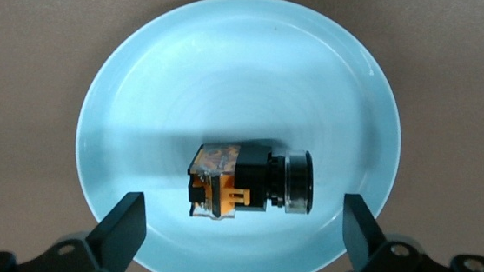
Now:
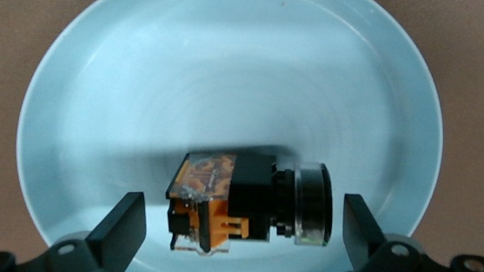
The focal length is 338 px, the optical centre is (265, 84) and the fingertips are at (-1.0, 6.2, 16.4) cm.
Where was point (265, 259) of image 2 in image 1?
[263, 224]
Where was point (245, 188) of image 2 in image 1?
[247, 168]
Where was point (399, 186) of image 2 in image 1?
[369, 172]
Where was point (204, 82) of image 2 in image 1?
[216, 88]
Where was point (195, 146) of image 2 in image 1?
[208, 138]
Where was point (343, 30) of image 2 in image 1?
[322, 49]
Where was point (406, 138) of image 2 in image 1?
[372, 133]
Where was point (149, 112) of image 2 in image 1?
[174, 111]
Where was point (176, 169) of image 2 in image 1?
[194, 155]
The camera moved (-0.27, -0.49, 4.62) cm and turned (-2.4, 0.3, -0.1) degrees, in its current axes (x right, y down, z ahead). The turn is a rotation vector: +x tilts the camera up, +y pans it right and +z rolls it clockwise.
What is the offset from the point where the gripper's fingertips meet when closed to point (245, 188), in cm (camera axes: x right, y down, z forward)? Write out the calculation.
In image 1: (247, 168)
Lens distortion: small
Without the rotation = (247, 168) rotated by (2.4, -0.3, 0.1) degrees = (245, 153)
Shift in y = 153 - 188 = -35 px
Pixels from centre = 153 - 84 = 69 px
Depth = (focal length · move down - pixels from centre · move ahead) / shift = (338 · (-0.49) - 69 · 4.62) / (-35) = (-165.62 - 318.78) / (-35) = -484.4 / (-35) = 13.8 cm
Right of the camera = (x - centre x) · depth / focal length = (245 - 265) · 13.8 / 338 = -0.8 cm
Down from the camera = (y - centre y) · depth / focal length = (188 - 84) · 13.8 / 338 = 4.2 cm
From the fingertips = (right, down, depth) - fingertips = (-0.8, 4.2, 13.8) - (-1.0, 6.2, 16.4) = (0.2, -2.0, -2.6) cm
Would closing now pinch that exact spot? no
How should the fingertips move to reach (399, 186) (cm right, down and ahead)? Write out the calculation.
In image 1: (369, 172)
Lens distortion: small
Without the rotation = (369, 172) rotated by (2.4, -0.3, 0.1) degrees = (366, 157)
Shift in x = 366 - 399 = -33 px
Pixels from centre = 366 - 265 = 101 px
Depth = (focal length · move right - pixels from centre · move ahead) / shift = (338 · (-0.27) - 101 · 4.62) / (-33) = (-91.26 - 466.62) / (-33) = -557.88 / (-33) = 16.9 cm
Right of the camera = (x - centre x) · depth / focal length = (399 - 265) · 16.9 / 338 = 6.7 cm
Down from the camera = (y - centre y) · depth / focal length = (186 - 84) · 16.9 / 338 = 5.1 cm
From the fingertips = (right, down, depth) - fingertips = (6.7, 5.1, 16.9) - (-1.0, 6.2, 16.4) = (7.7, -1.1, 0.5) cm
Would closing now pinch that exact spot? no
